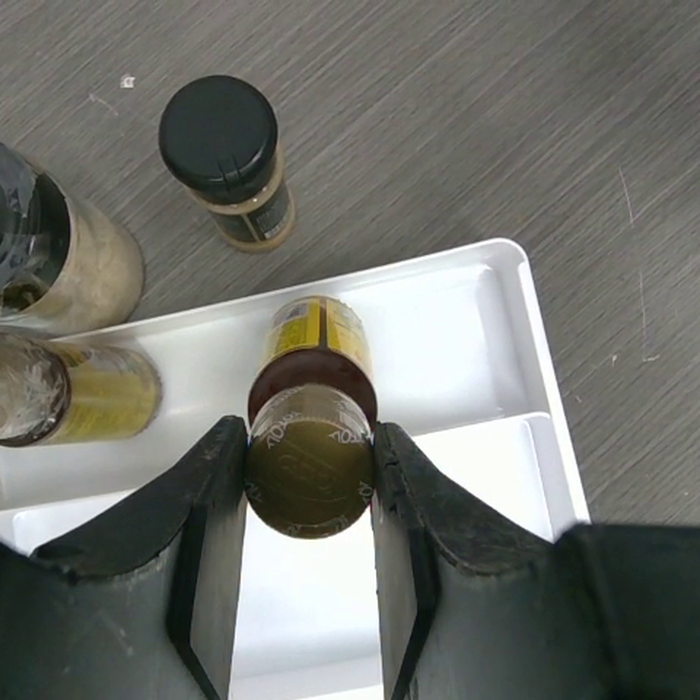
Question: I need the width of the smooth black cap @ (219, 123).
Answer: Roughly 4.0 cm.

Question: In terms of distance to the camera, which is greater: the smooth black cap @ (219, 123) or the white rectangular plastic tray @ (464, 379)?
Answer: The farther one is the white rectangular plastic tray.

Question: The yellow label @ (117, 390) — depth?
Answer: Around 25.0 cm.

